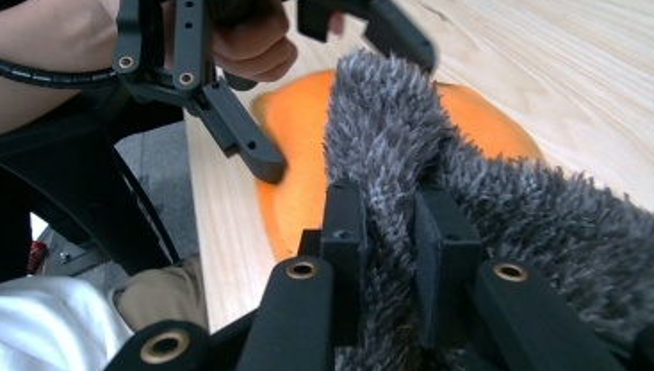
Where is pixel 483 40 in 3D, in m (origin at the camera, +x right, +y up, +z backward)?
(0.133, 0.123, -0.318)

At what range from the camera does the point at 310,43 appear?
400 mm

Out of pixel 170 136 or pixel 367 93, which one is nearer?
pixel 367 93

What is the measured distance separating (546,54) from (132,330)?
0.390 m

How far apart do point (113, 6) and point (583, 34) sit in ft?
1.076

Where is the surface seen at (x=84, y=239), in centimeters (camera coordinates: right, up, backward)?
(-83.4, -18.7, -137.3)

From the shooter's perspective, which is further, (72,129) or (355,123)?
(72,129)

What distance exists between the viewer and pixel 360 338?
0.078m

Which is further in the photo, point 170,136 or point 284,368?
point 170,136

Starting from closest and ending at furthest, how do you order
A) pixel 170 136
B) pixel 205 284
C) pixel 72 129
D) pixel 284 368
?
pixel 284 368 < pixel 205 284 < pixel 72 129 < pixel 170 136

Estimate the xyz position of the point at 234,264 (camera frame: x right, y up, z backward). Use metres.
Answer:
(-0.057, -0.049, -0.244)

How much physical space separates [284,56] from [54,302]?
284mm

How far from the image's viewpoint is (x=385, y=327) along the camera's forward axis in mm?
83

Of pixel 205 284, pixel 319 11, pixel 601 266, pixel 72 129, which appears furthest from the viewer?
pixel 72 129

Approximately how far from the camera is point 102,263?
1306 mm

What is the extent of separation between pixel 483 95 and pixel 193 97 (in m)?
0.214

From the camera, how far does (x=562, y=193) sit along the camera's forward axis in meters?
0.091

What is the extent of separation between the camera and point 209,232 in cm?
26.8

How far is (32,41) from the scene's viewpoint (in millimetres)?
248

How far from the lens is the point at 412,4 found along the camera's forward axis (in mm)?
393

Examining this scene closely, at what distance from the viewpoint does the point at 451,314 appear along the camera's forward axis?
0.071 metres

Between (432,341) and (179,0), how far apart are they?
0.146 meters

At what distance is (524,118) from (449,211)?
208 mm
